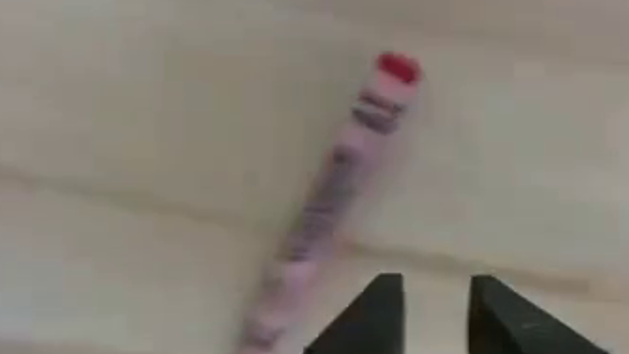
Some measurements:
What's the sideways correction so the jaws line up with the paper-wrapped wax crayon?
left by 0.026 m
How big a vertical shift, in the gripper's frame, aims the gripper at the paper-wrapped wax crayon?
up by 0.004 m
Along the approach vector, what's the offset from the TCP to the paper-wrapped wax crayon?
0.032 m
